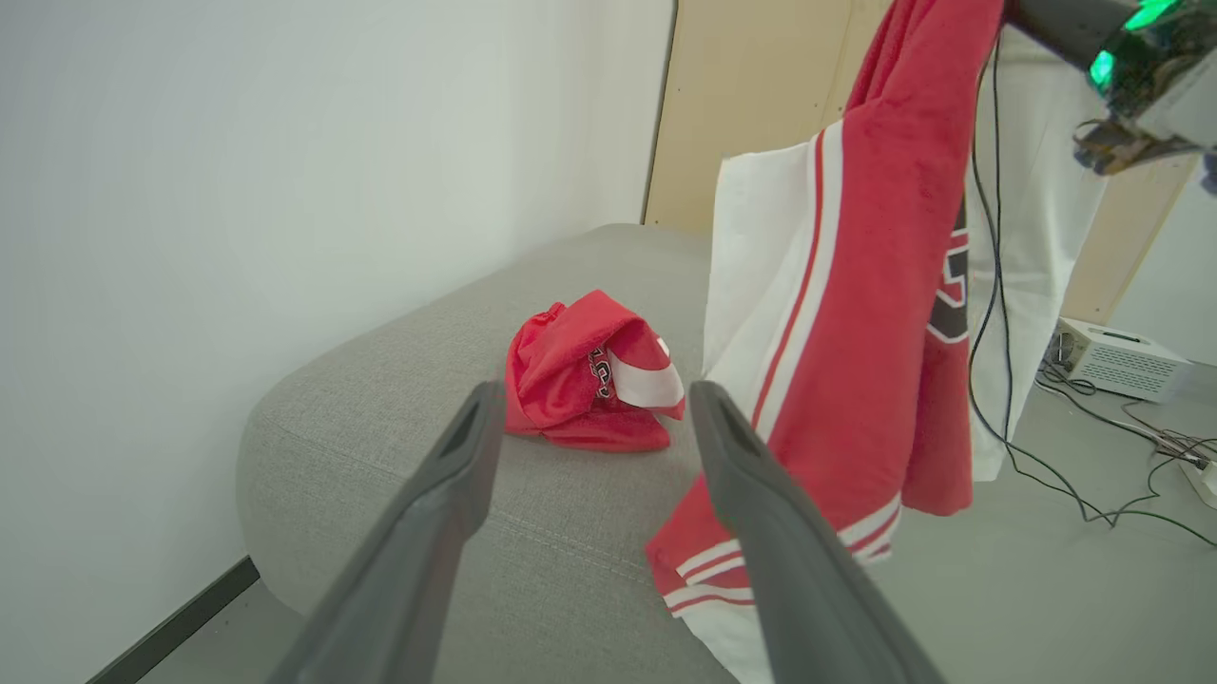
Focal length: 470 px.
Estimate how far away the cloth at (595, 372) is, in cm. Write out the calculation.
True span ≈ 12.5 cm
Opposite edges: (595, 291), (595, 449)
Span in pixels = 449 − 291 = 158 px
Distance = focal length × true span ÷ span in pixels = 470 × 12.5 ÷ 158 = 37.2 cm
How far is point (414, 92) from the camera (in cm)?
62.4
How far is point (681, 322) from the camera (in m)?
0.617
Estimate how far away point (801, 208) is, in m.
0.208
